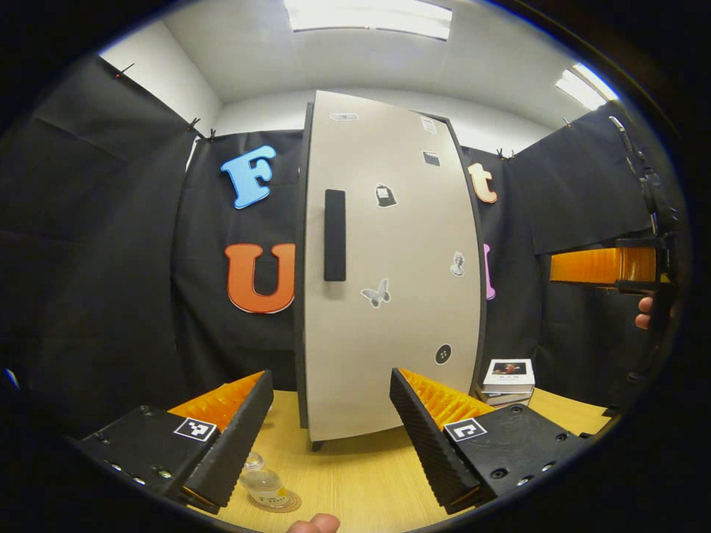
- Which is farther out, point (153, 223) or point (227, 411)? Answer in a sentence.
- Point (153, 223) lies farther out.
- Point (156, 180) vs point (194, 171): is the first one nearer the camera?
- yep
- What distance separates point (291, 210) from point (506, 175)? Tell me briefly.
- Approximately 116.8 cm.
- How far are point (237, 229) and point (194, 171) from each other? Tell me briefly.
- Just about 41.9 cm.
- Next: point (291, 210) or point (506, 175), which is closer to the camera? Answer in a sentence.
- That would be point (291, 210).
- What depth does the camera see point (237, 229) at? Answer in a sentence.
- That's 83.7 cm.
